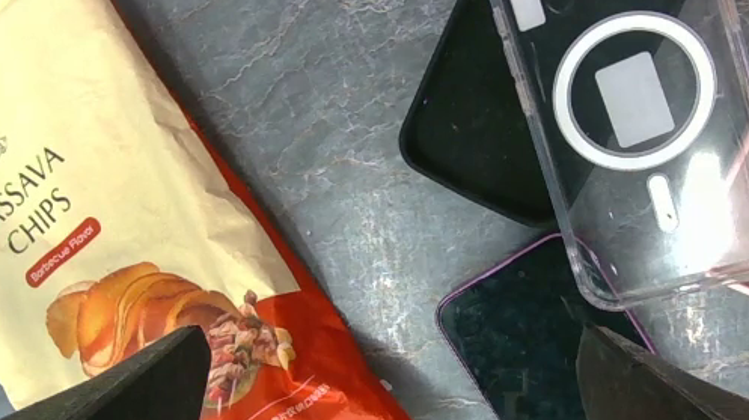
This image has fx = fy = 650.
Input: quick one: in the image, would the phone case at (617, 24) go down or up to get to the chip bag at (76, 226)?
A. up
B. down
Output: B. down
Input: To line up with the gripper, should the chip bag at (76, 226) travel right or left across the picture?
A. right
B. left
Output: A. right
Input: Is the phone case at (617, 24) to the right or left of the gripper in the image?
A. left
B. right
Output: B. right
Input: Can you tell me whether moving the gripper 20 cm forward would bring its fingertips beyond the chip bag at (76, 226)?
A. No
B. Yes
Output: B. Yes
